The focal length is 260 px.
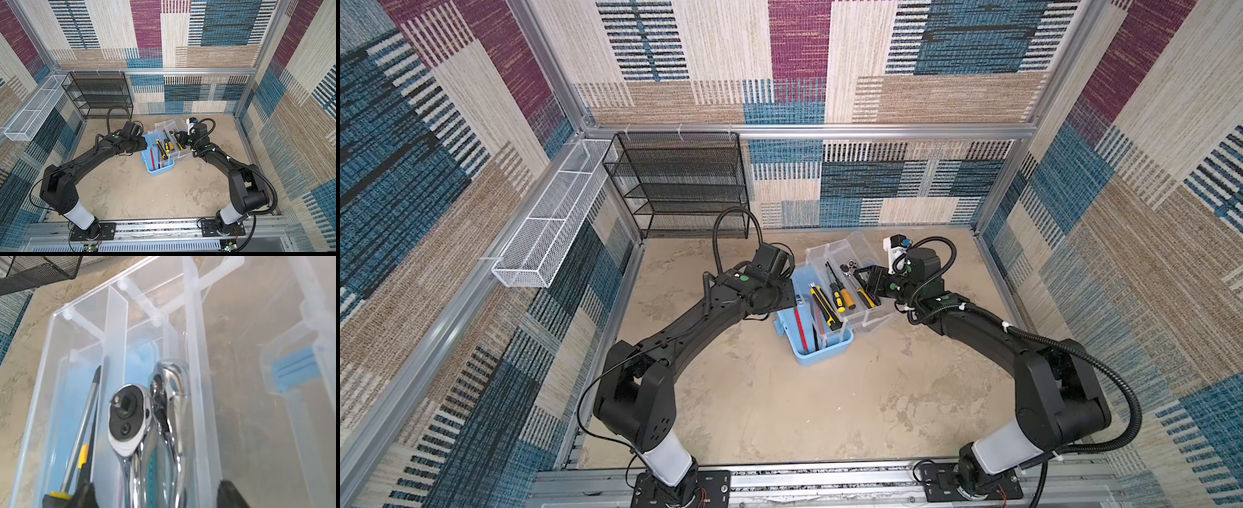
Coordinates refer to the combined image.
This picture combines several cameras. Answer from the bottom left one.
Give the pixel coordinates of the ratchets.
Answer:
(130, 419)

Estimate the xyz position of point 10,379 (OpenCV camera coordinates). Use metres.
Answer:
(-0.359, -0.007, 0.578)

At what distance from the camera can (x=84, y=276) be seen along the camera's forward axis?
0.55 metres

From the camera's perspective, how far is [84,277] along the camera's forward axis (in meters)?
0.55

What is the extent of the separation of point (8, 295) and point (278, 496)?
789mm

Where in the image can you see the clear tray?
(62,312)

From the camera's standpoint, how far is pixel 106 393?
0.497ft

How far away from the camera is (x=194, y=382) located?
12.0 cm

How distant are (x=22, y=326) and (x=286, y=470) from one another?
0.67 m

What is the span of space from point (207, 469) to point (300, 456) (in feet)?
0.51

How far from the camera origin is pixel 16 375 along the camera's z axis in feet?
1.86

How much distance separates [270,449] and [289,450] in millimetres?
15

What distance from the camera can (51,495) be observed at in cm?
14.1

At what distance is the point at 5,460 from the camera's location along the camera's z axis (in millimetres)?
475

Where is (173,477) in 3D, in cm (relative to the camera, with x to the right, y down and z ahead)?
(0.2, 3.7, 11.3)

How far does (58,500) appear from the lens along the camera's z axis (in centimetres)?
13.6
